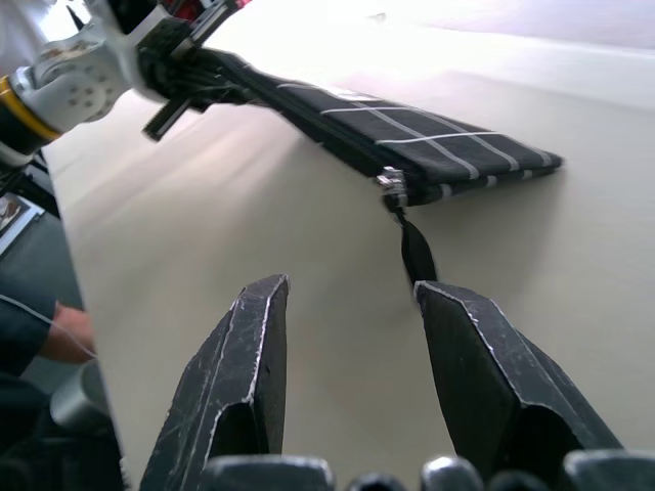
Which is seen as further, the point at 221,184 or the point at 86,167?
the point at 86,167

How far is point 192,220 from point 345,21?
0.854 feet

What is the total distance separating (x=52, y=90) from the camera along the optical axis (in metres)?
0.31

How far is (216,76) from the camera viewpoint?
0.884 ft

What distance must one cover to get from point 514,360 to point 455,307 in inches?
0.62

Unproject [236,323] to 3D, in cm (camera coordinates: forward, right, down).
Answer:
(7.1, -1.5, 1.4)

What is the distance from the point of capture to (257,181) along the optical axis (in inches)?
11.89

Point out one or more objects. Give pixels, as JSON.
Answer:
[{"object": "pull strap", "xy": [415, 251]}]

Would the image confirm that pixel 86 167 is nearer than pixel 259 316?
No

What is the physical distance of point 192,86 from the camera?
0.930ft

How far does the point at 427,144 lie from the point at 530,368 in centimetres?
12.1

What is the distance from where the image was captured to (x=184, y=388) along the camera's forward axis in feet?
0.20

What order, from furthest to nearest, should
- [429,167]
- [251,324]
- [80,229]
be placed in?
[80,229] → [429,167] → [251,324]

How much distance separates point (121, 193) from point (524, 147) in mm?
336

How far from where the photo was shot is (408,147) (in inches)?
6.15

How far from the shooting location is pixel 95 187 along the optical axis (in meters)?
0.40

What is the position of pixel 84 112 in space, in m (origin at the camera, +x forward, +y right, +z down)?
(0.331, -0.198, -0.111)

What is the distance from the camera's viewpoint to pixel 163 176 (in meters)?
0.36
